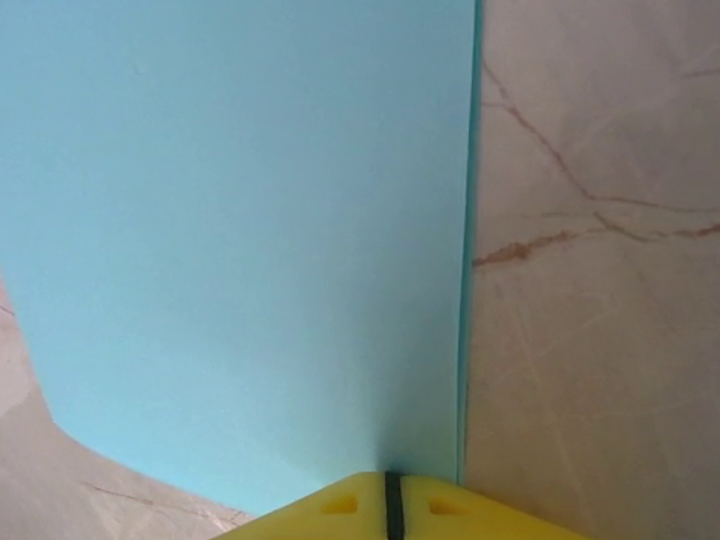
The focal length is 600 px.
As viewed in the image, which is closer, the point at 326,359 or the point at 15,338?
the point at 326,359

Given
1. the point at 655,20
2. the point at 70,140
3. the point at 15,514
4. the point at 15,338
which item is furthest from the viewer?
the point at 15,514

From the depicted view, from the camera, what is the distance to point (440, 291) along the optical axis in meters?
0.071

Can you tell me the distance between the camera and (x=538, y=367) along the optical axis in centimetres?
6.8

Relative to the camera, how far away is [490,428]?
7.6 cm

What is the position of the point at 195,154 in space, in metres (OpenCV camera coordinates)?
(-0.022, -0.015, 0.081)

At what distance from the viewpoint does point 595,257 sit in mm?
59

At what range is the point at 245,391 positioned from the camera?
10.0 centimetres

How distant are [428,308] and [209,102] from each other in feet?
0.123

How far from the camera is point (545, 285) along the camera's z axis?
63 mm

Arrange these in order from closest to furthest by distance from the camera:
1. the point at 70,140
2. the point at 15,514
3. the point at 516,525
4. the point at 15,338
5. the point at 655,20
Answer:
the point at 655,20 < the point at 516,525 < the point at 70,140 < the point at 15,338 < the point at 15,514

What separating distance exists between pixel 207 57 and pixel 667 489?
7.4 centimetres

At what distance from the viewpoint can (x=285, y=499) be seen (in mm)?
108

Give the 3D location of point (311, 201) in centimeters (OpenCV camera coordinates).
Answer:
(-0.6, -0.8, 7.5)

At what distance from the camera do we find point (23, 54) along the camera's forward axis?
91mm

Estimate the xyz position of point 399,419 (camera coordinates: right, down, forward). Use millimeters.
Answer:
(6, 21, 84)

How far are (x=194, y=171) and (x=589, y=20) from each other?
0.054 metres

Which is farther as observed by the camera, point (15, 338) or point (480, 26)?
point (15, 338)

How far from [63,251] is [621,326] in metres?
0.094

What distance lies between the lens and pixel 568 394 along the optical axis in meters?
0.068

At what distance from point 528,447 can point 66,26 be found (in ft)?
0.275
